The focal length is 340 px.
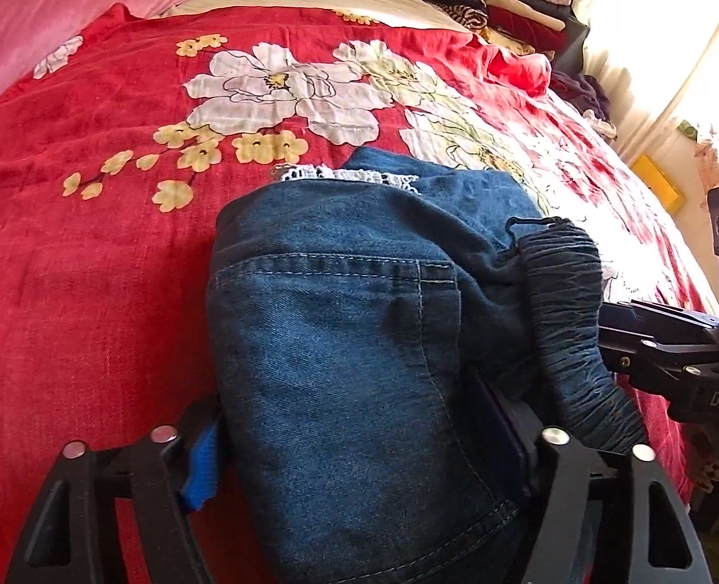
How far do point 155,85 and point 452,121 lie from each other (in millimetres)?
252

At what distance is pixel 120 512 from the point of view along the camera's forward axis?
75 millimetres

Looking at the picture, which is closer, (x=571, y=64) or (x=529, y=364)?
(x=529, y=364)

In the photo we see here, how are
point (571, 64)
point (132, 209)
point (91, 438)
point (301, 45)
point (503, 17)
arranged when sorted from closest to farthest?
point (91, 438)
point (132, 209)
point (301, 45)
point (503, 17)
point (571, 64)

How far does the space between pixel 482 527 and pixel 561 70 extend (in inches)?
82.02

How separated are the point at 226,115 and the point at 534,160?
0.916 feet

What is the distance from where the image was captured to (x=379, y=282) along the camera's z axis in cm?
10.5

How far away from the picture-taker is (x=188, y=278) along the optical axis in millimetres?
130

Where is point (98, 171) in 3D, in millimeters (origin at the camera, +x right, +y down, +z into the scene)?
(-157, -72, 148)

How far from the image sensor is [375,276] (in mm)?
105

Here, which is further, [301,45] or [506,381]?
[301,45]

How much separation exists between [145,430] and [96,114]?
22.4 centimetres

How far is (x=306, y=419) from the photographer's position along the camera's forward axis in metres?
0.082

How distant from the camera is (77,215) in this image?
13.2cm

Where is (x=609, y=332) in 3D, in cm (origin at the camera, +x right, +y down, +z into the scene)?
(10.6, 1.8, 11.4)

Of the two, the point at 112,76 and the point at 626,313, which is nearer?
the point at 626,313

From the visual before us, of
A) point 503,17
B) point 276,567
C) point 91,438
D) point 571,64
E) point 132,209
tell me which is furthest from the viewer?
point 571,64

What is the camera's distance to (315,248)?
0.338ft

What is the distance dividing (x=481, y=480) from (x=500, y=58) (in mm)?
547

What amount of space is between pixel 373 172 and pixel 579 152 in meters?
0.361

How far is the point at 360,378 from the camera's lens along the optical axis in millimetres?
92

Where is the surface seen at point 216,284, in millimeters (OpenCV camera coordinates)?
(-44, -2, 98)

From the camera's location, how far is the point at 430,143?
0.227m
